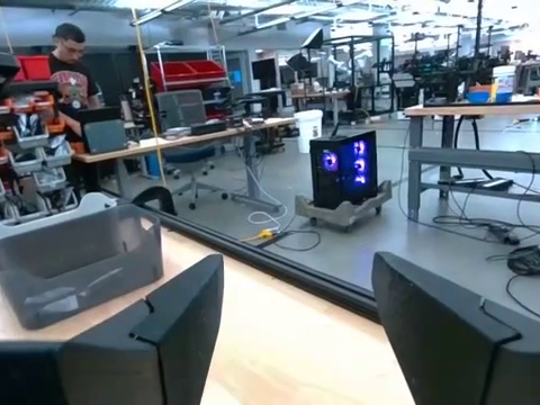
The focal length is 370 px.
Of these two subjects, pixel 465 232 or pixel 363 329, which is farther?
pixel 465 232

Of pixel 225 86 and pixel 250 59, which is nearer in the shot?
pixel 225 86

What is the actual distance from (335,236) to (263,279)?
2.05 m

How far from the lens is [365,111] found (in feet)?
15.14

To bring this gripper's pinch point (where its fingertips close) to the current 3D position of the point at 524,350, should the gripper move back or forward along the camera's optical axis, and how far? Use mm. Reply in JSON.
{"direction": "back", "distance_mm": 54}

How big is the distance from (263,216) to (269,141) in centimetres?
171.0

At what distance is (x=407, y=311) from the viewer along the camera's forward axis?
85 millimetres

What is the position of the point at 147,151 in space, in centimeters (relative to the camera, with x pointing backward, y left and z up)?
(-274.5, 92.6, 38.8)

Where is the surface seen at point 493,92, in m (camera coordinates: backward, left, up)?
(-1.697, -1.026, 0.504)

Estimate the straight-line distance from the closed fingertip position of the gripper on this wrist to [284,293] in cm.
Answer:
33.0

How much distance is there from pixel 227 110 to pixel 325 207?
1.48 meters

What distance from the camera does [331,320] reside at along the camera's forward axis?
0.37m

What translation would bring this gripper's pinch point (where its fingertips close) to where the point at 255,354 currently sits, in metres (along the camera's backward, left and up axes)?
(-0.224, 0.021, -0.121)

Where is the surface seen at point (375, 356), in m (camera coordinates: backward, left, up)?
(-0.321, -0.092, -0.135)

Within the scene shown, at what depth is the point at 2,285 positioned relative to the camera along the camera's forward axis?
39.5 centimetres

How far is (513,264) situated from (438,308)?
2228mm

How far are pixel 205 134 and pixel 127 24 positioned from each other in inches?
112.56

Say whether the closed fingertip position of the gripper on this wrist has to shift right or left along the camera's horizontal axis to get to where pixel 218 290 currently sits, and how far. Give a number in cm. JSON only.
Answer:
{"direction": "left", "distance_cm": 2.1}

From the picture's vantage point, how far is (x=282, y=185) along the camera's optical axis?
3.73 metres

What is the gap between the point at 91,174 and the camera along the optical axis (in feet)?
9.38

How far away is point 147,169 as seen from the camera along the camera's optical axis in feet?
13.51

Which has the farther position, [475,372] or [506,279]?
[506,279]

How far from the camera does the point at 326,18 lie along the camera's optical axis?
15.159 feet

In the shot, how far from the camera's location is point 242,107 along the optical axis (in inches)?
145.30

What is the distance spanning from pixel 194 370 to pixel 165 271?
468 mm

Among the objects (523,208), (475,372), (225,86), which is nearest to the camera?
(475,372)

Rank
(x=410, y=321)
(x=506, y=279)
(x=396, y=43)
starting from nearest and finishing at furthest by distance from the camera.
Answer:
(x=410, y=321)
(x=506, y=279)
(x=396, y=43)
